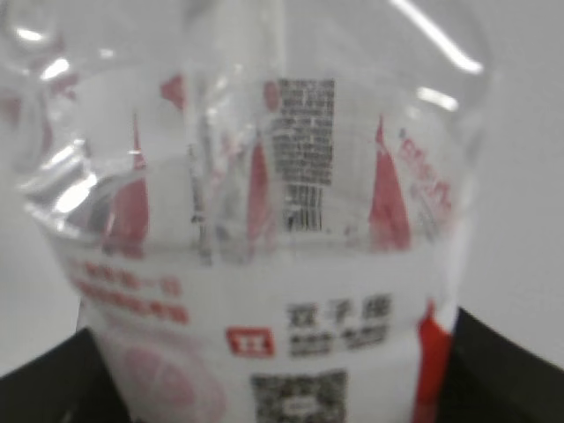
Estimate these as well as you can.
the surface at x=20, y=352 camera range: 30.7 cm
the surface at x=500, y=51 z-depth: 33.2 cm
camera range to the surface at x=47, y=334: 30.9 cm
